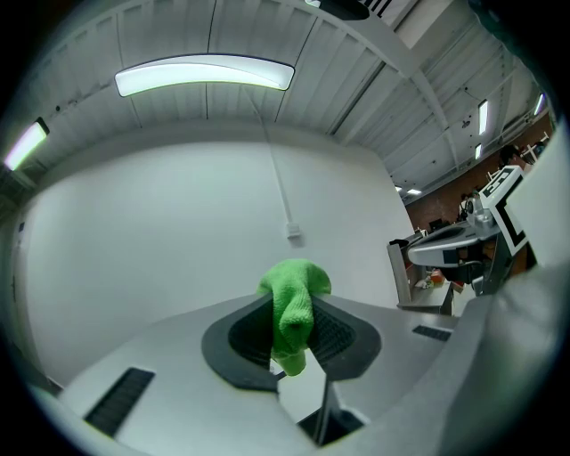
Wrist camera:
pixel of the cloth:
(294, 312)
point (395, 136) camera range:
161 centimetres.
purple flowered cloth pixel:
Not in view.
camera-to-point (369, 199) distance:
130 centimetres.
